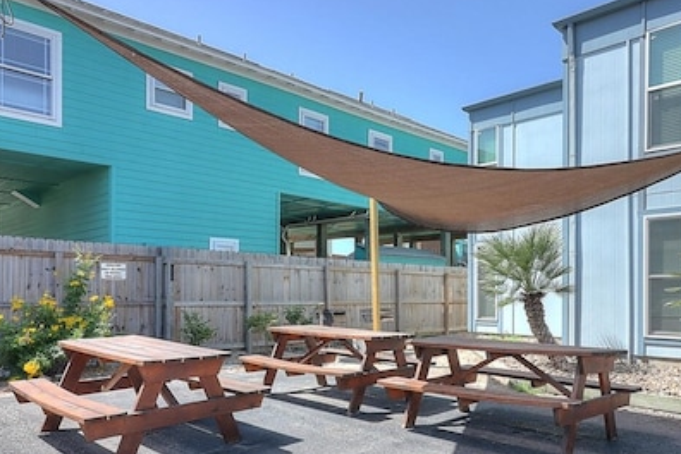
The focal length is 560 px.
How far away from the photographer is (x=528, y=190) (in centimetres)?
501

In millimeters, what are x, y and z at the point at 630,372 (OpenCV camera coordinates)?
(3653, 1830, 6720)

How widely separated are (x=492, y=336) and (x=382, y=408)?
17.3ft

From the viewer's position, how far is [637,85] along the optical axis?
7784 mm

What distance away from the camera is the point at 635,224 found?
7.52 meters

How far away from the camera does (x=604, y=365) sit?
4113 millimetres

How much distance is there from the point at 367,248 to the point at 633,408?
12482mm

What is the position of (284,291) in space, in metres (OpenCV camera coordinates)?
(-1.07, 1.28, 10.92)

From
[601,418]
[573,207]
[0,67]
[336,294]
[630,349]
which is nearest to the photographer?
[601,418]

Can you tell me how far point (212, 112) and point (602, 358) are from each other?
12.0ft

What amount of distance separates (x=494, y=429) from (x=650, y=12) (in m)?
6.41

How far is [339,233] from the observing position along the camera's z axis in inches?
832

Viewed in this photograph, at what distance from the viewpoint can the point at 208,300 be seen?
9814 mm

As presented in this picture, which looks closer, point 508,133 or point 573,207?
point 573,207

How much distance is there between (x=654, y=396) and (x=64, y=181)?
11202 millimetres

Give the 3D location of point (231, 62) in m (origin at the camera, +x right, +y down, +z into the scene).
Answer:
(-2.24, -3.37, 12.09)

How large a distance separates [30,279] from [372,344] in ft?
17.6

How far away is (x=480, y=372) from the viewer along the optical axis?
16.6 ft

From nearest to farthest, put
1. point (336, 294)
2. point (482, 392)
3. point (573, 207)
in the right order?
point (482, 392), point (573, 207), point (336, 294)

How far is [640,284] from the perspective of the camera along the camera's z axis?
24.2 ft

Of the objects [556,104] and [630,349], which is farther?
[556,104]

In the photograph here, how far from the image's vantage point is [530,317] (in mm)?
7350
